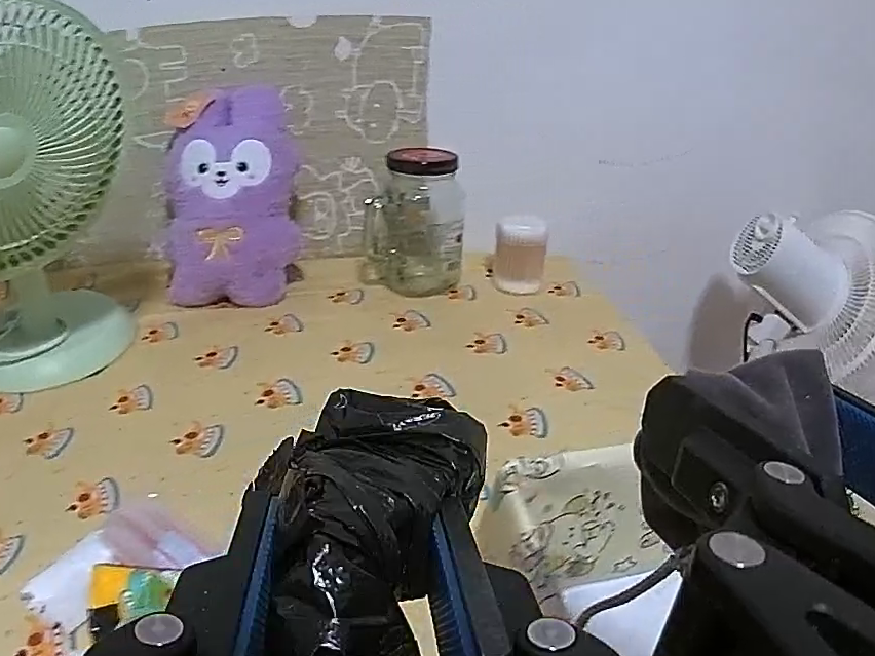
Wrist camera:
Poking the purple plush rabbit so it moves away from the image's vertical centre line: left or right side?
Right
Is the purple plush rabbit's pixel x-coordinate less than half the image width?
Yes
